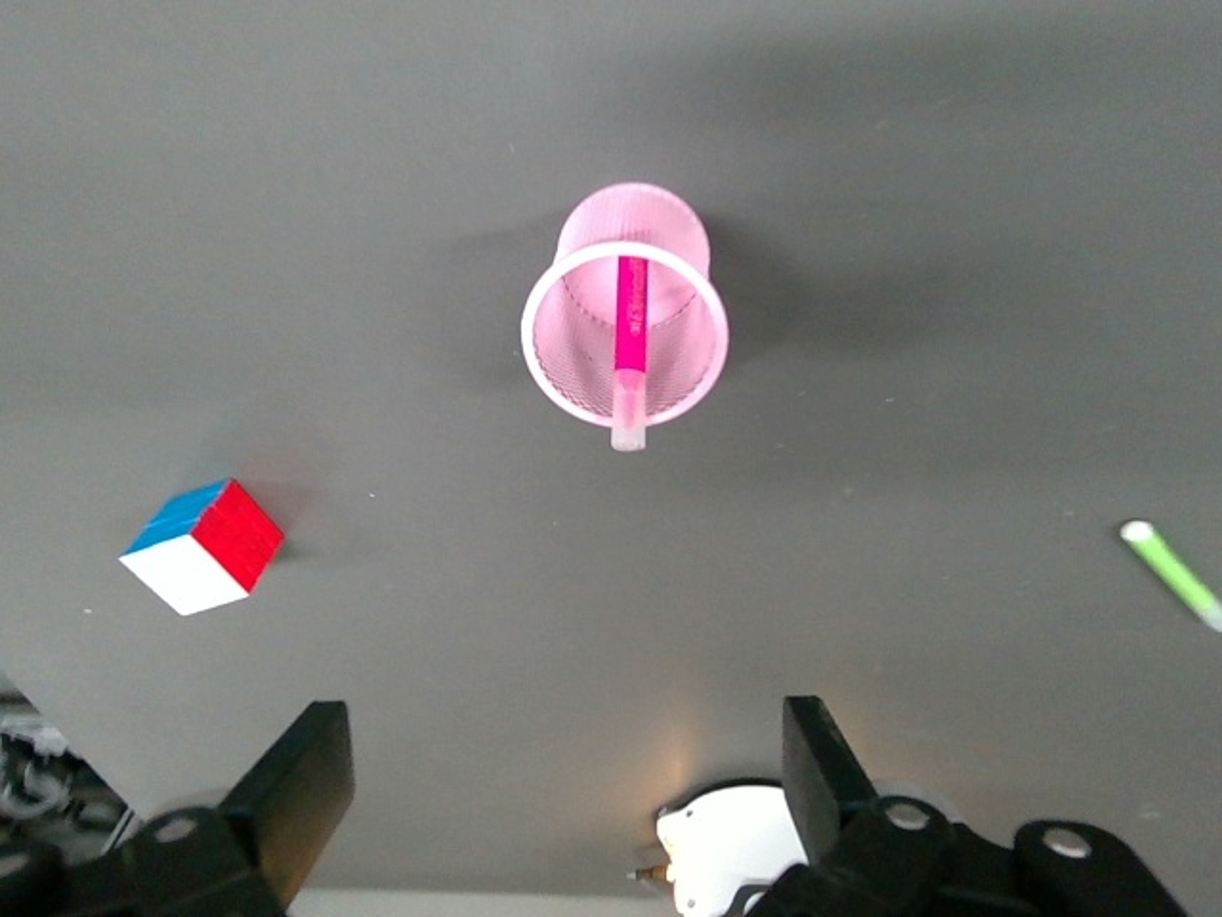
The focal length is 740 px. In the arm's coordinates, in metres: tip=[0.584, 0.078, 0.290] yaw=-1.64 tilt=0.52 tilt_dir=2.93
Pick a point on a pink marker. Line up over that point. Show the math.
Pink marker: at (629, 352)
Spot straight below the gripper: (629, 332)
Gap right in the image ≈ 0.000 m
Gap up in the image ≈ -0.007 m
Image right, in the arm's axes = (cos(yaw), sin(yaw)) = (cos(-1.64), sin(-1.64)) = (-0.069, -0.998)
Image up, in the arm's axes = (-sin(yaw), cos(yaw)) = (0.998, -0.069)
Move = gap right · image right + gap up · image up = 0.000 · (-0.069, -0.998) + (-0.007) · (0.998, -0.069) = (-0.007, 0.000) m
Target = tip + move = (0.584, 0.078) + (-0.007, 0.000) = (0.577, 0.078) m
Length of the move = √((-0.007)² + 0.000²) = 0.007 m
Lined up before moving (within 0.02 m)? 0.007 < 0.02, so yes
